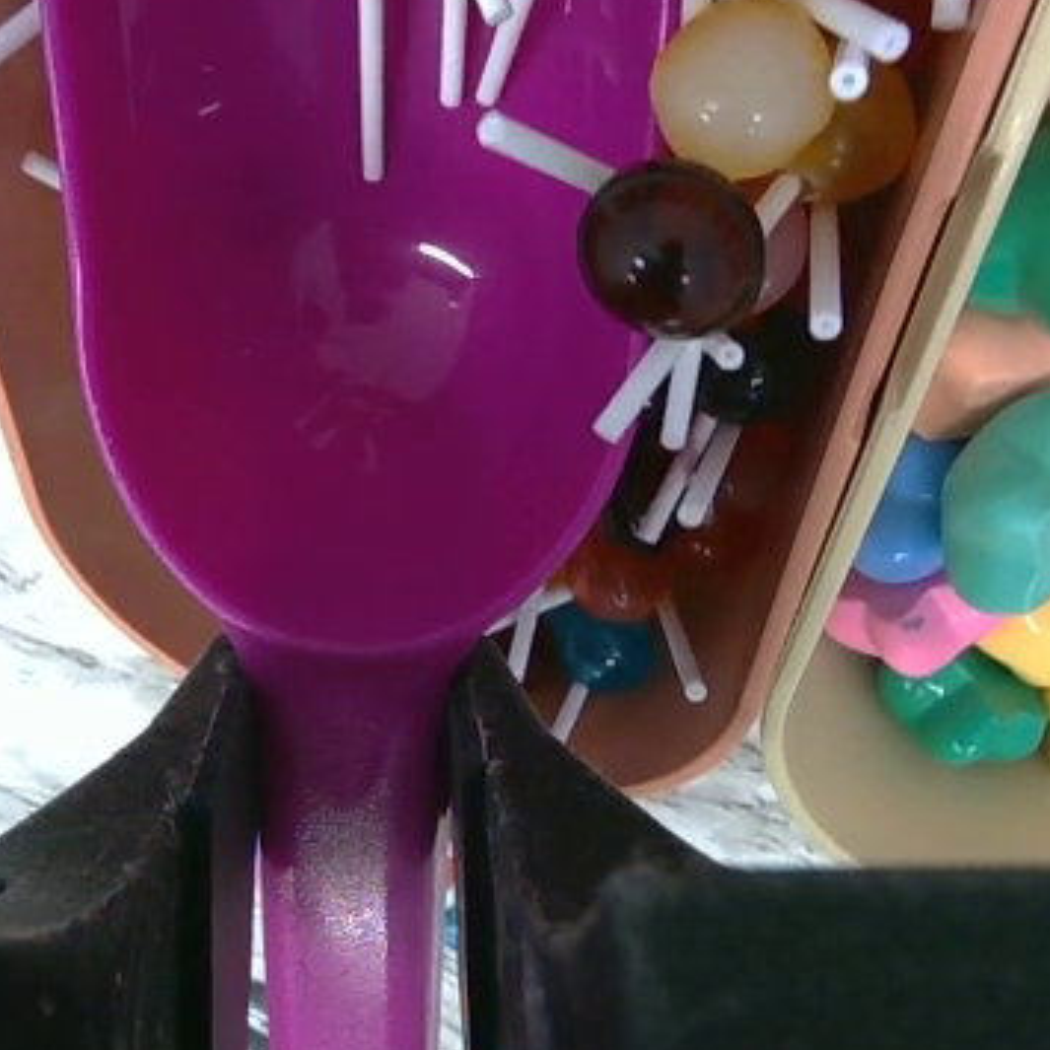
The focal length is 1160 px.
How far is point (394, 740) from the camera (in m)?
0.127
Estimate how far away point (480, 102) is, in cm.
12.0
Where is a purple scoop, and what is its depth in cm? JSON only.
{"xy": [347, 380], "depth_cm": 13.2}
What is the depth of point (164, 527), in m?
0.125
